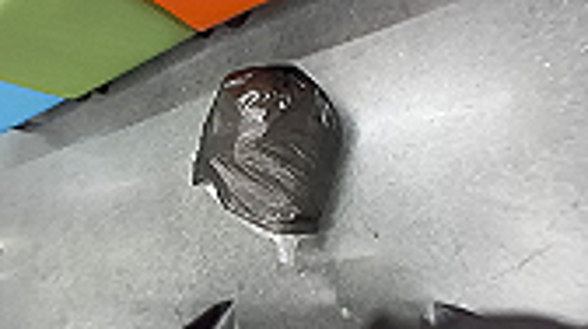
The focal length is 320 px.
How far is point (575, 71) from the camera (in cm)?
53.2
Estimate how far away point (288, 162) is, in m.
0.594
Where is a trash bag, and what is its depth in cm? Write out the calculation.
Pixel: (271, 152)
Endpoints: (247, 217), (297, 67)
Size in pixels = sqrt((297 - 247)^2 + (217 - 67)^2) = 158 px
Physical size: about 30.4 cm
Distance = focal length * physical size / size in pixels = 320 * 30.4 / 158 = 61.6 cm
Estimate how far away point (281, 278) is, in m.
0.744
